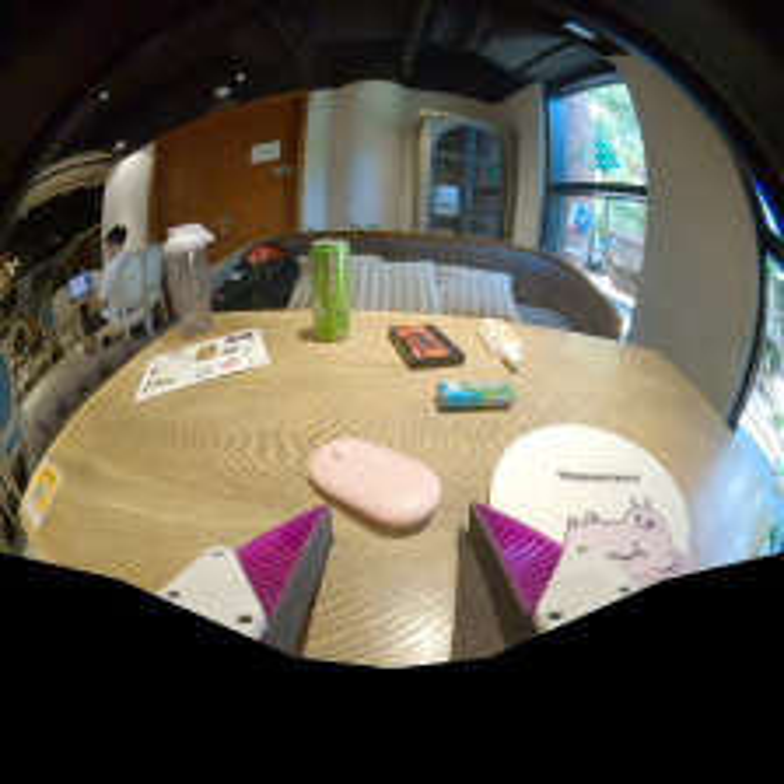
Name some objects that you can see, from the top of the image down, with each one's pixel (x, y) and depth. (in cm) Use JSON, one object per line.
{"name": "clear plastic bottle", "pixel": [183, 253], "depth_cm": 39.2}
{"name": "white chair", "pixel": [152, 257], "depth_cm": 208.9}
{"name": "green beverage can", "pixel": [330, 260], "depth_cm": 39.5}
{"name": "black backpack", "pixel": [267, 274], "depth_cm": 123.7}
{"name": "striped cushion", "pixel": [365, 278], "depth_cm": 120.9}
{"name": "striped cushion", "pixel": [414, 288], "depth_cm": 118.0}
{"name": "striped cushion", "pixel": [463, 292], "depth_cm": 117.9}
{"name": "black red cassette tape", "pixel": [418, 344], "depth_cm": 42.5}
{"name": "sticker sheet", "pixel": [236, 351], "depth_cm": 42.7}
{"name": "green blue battery pack", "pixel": [449, 393], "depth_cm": 31.2}
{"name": "white round hippo coaster", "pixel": [575, 484], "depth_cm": 22.7}
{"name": "pink computer mouse", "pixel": [383, 484], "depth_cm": 20.9}

